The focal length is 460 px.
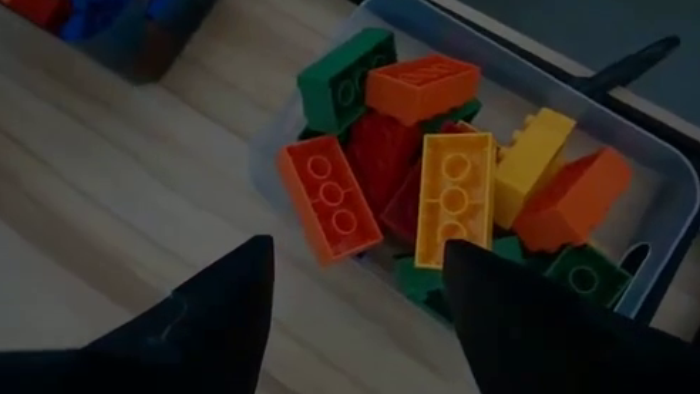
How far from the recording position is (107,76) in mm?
333

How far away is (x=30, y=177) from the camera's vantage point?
320 millimetres

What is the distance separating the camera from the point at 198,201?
0.316m

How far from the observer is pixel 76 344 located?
30.0 cm

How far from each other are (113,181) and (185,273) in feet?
0.285

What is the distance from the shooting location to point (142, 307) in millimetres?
304

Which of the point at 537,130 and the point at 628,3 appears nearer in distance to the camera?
the point at 537,130

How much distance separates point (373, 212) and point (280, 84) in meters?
0.138

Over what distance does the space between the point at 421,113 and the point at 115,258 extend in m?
0.228

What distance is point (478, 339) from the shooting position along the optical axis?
0.091 m

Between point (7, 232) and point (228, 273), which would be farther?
point (7, 232)

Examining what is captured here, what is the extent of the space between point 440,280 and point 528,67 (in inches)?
4.74

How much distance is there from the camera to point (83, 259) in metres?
0.310

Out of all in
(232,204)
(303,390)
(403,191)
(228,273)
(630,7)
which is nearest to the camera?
(228,273)

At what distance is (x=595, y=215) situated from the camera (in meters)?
0.227

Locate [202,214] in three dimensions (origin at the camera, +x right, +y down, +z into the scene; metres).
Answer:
(-0.102, 0.012, 0.314)

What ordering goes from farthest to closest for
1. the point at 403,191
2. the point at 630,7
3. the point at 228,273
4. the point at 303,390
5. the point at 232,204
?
the point at 630,7, the point at 232,204, the point at 303,390, the point at 403,191, the point at 228,273

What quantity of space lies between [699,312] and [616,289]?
10.7 cm

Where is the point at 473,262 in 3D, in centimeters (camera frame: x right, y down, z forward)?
(2.4, 1.3, 9.3)

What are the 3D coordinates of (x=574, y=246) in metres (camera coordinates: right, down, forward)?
(0.111, 0.024, 0.237)

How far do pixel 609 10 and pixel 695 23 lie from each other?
0.204 m

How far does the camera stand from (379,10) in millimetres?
271

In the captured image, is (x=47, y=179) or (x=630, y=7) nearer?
(x=47, y=179)
